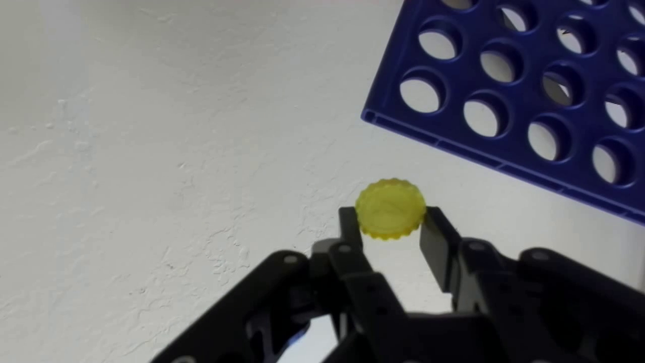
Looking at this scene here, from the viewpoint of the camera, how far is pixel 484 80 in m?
0.192

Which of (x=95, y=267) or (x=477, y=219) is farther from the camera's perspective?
(x=477, y=219)

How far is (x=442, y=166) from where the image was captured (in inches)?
18.17

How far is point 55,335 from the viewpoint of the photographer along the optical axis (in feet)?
0.774

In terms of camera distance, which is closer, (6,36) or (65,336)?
(6,36)

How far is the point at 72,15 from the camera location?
0.233 m

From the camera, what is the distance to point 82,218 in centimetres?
24.1

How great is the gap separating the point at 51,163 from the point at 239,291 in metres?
0.199

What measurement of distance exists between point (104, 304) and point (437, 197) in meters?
0.363

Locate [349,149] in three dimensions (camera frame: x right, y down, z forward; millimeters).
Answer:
(25, -34, 372)

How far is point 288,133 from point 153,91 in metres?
0.114

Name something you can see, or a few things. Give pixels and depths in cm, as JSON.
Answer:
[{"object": "blue plastic grid rack", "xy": [526, 108], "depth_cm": 19.0}]

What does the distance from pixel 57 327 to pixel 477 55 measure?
30.1 centimetres

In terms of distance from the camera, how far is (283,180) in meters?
0.329

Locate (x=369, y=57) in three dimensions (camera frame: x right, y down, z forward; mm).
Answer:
(46, -130, 381)

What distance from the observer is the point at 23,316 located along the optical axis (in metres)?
0.226

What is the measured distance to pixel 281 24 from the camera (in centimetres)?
31.9

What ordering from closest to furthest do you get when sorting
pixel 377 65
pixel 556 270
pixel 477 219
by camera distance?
1. pixel 556 270
2. pixel 377 65
3. pixel 477 219
